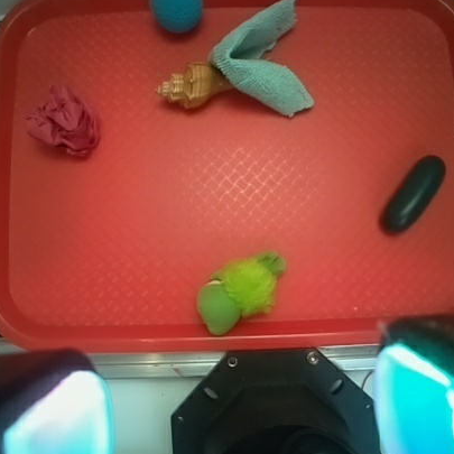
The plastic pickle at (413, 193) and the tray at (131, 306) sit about 23.1 centimetres from each other.
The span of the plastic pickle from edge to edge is 2.6 centimetres.
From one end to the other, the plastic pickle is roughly 7.0 centimetres.
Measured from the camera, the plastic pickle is 27.6 centimetres away.
